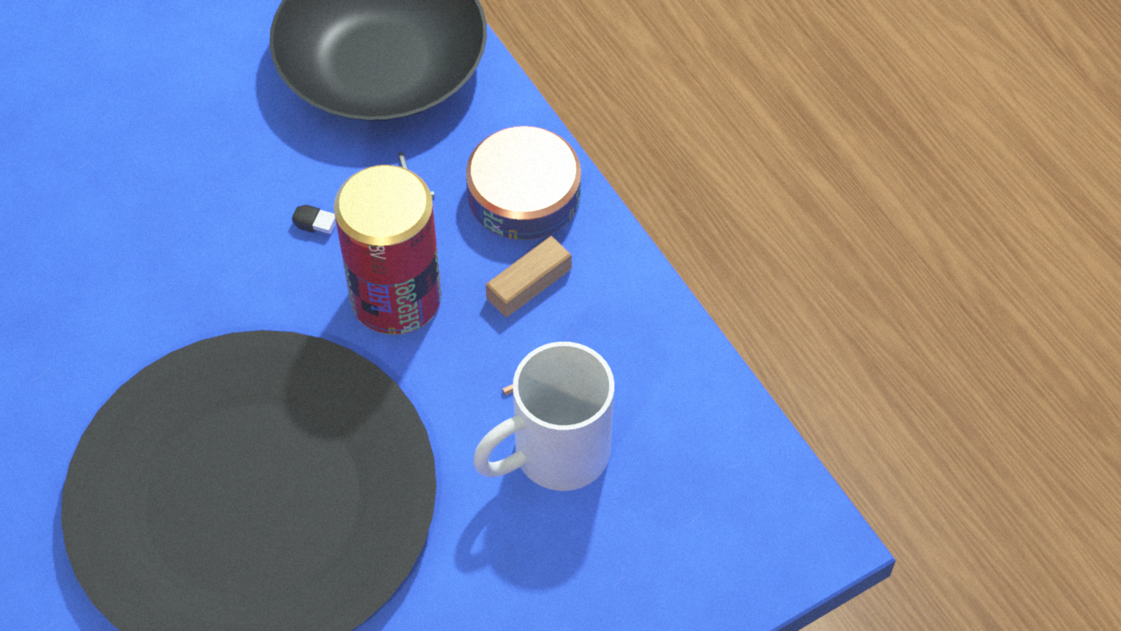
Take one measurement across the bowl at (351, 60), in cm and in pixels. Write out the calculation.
Actual span ~ 15.9 cm
Opposite edges: (273, 60), (480, 60)
Span in the image = 480 - 273 = 207 px
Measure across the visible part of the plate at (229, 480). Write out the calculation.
Actual span ~ 24.9 cm
Opposite edges: (65, 480), (435, 480)
Span in the image = 435 - 65 = 370 px
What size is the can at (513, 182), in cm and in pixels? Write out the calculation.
Actual span ~ 8.4 cm
Opposite edges: (466, 182), (580, 182)
Span in the image = 580 - 466 = 114 px
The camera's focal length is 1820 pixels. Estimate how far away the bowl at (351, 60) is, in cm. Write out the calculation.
Distance from the camera = focal length * actual span / span in the image = 1820 * 15.9 / 207 = 139.8 cm
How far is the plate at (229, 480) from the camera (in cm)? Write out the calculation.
Distance from the camera = focal length * actual span / span in the image = 1820 * 24.9 / 370 = 122.5 cm
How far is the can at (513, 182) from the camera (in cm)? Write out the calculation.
Distance from the camera = focal length * actual span / span in the image = 1820 * 8.4 / 114 = 134.1 cm
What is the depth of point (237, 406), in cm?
127.0
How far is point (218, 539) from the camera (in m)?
1.217
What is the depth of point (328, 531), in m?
1.220
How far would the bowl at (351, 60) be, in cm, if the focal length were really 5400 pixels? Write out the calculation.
Distance from the camera = focal length * actual span / span in the image = 5400 * 15.9 / 207 = 414.8 cm
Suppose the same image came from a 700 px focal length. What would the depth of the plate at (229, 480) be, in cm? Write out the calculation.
Distance from the camera = focal length * actual span / span in the image = 700 * 24.9 / 370 = 47.1 cm
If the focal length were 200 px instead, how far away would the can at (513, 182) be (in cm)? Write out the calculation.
Distance from the camera = focal length * actual span / span in the image = 200 * 8.4 / 114 = 14.7 cm
